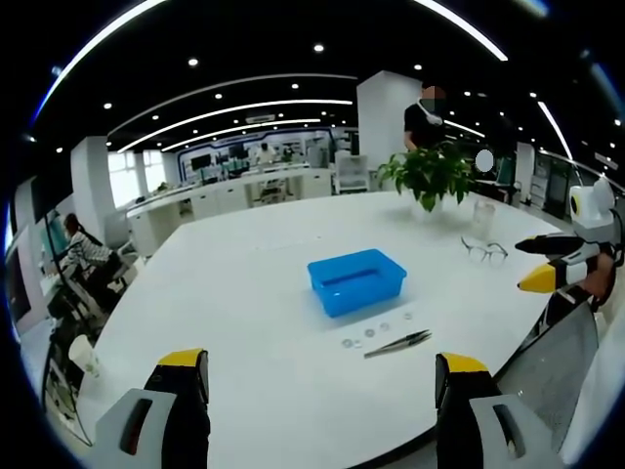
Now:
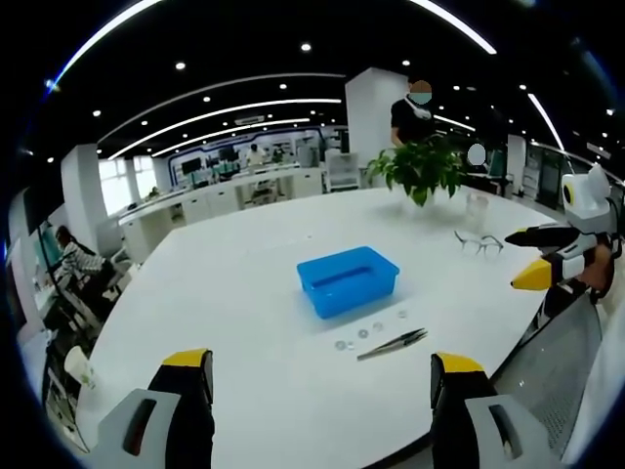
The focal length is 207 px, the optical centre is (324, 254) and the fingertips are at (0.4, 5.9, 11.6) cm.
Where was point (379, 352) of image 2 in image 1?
[385, 350]
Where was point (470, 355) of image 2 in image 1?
[474, 355]
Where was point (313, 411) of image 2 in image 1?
[319, 407]
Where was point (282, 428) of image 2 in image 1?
[286, 422]
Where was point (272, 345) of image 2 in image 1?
[280, 341]
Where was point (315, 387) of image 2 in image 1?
[322, 383]
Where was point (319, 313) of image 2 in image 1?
[328, 312]
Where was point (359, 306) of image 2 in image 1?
[367, 306]
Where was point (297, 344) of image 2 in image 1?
[303, 341]
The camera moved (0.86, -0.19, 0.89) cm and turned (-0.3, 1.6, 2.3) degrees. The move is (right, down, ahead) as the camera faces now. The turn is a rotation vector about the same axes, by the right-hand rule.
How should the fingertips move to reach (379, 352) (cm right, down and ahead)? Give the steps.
Same point in image 1: (385, 350)
Lens distortion: too large to triangulate
Depth: about 27.3 cm
Right of the camera: about 8.1 cm
Down from the camera: about 14.4 cm
From the fingertips = (right, down, depth) - fingertips = (8.1, 14.4, 27.3) - (0.4, 5.9, 11.6) = (7.7, 8.5, 15.7) cm
Would closing now pinch that exact spot? no
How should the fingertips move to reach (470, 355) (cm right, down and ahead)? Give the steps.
Same point in image 1: (474, 355)
Lens distortion: too large to triangulate
Depth: about 23.0 cm
Right of the camera: about 22.3 cm
Down from the camera: about 15.4 cm
From the fingertips = (right, down, depth) - fingertips = (22.3, 15.4, 23.0) - (0.4, 5.9, 11.6) = (21.9, 9.5, 11.4) cm
Would closing now pinch that exact spot? no
